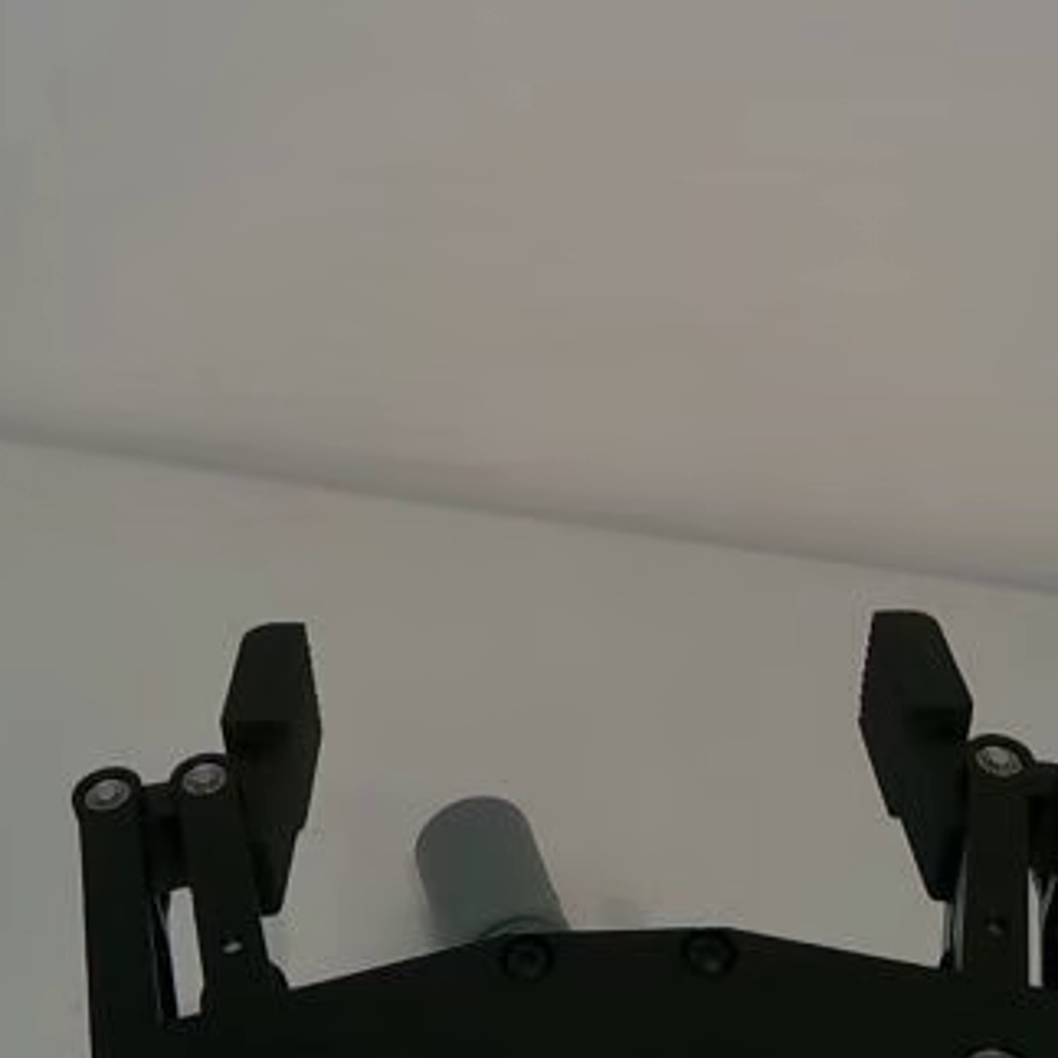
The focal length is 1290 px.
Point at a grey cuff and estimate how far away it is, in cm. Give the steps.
Pixel: (483, 876)
Edges: (421, 881), (540, 858)
Size in the image = √((540 - 421)² + (881 - 858)²) = 121 px
Actual size ≈ 2.6 cm
Depth = focal length × actual size / size in the image = 1290 × 2.6 / 121 = 27.7 cm
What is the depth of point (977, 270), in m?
0.384
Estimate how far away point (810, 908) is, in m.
0.303
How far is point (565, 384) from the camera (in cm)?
43.6
